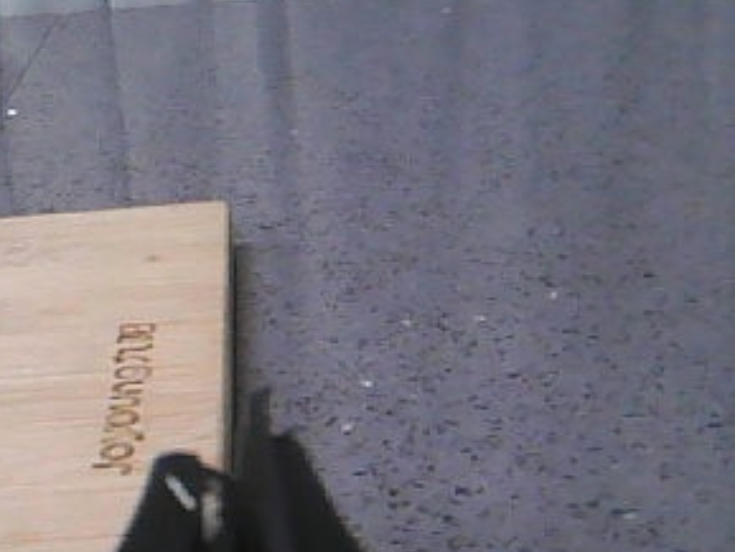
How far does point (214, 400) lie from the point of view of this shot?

295 millimetres

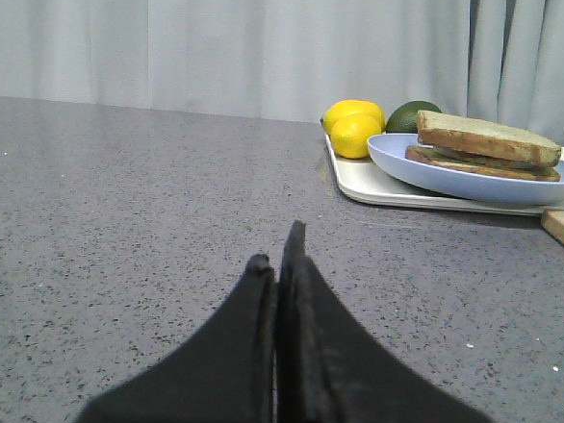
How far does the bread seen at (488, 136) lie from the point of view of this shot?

466 millimetres

